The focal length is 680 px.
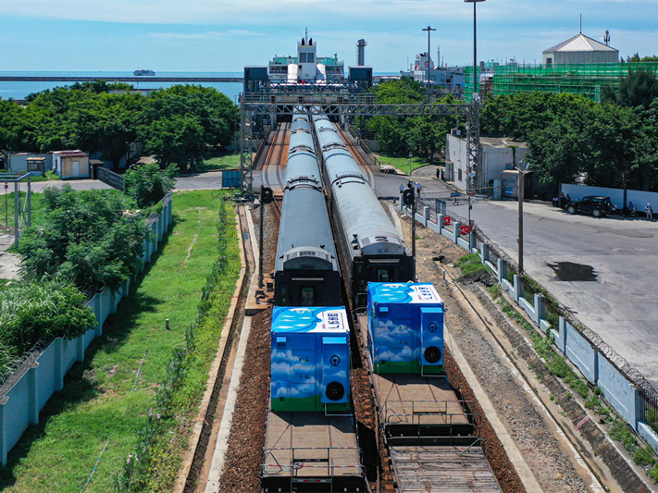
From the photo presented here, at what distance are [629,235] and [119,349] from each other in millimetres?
29661

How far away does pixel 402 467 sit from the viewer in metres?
13.7

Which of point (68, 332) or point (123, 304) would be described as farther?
point (123, 304)

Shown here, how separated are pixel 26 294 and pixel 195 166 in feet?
153

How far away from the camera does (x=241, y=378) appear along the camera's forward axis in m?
20.9

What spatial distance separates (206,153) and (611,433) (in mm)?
62440

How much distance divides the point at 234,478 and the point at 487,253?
1996 cm

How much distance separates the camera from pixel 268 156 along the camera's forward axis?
6427cm

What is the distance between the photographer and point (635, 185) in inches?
1854

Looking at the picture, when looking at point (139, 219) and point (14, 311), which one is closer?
point (14, 311)

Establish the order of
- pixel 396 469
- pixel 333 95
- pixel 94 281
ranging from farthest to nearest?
pixel 333 95, pixel 94 281, pixel 396 469

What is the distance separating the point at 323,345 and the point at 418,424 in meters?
2.78

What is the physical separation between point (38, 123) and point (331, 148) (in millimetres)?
41021

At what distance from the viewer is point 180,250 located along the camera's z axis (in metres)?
37.1

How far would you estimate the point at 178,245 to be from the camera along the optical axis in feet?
125

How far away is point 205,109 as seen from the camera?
234ft

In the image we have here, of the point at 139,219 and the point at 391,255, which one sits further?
the point at 139,219

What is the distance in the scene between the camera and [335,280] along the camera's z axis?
2047 cm

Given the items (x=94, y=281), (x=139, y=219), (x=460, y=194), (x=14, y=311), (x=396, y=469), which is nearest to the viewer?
(x=396, y=469)

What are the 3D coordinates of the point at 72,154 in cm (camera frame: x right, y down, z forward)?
(-2304, -823, 6117)

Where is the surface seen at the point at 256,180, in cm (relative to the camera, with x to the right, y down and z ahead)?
(-586, -533, 5533)

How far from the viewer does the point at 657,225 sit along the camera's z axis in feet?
138

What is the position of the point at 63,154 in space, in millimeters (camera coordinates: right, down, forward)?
(-23821, -8217, 61043)
